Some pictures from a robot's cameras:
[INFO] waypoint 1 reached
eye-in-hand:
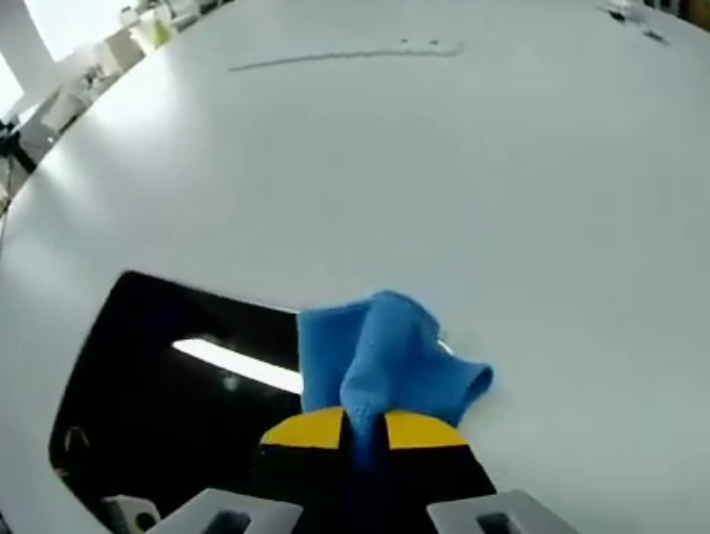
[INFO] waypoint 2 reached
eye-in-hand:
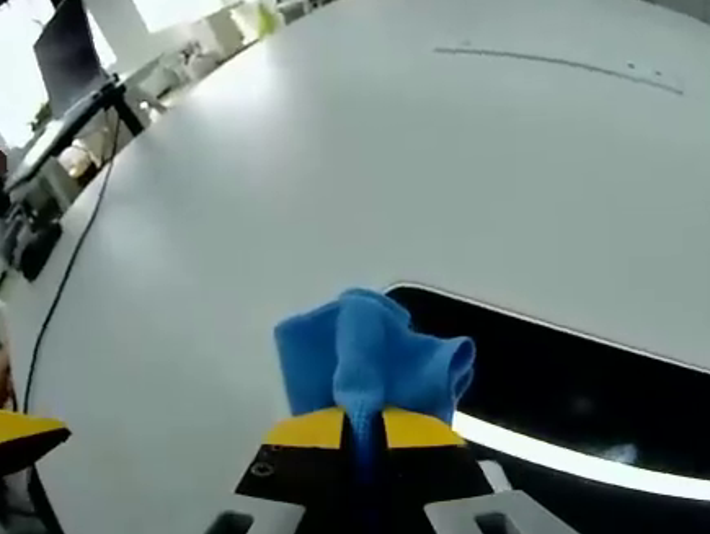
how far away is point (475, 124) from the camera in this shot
232 millimetres
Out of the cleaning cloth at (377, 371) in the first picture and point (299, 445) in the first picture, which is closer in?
Point (299, 445) in the first picture
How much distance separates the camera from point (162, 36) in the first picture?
2747 millimetres
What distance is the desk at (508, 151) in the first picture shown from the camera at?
209 millimetres
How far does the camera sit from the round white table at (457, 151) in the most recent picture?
220 millimetres
